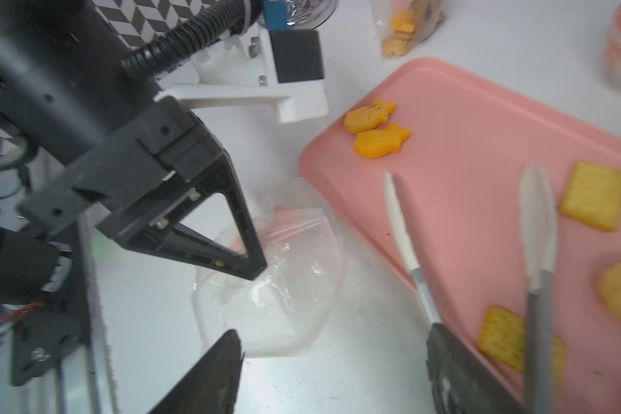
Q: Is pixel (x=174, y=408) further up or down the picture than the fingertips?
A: down
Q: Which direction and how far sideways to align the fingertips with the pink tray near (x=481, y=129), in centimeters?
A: right 17.2 cm
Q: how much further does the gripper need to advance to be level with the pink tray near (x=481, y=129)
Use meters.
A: 0.211 m
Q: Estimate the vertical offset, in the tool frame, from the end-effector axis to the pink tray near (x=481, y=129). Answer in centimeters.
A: up 2.8 cm
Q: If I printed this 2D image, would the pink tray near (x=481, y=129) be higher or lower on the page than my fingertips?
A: higher
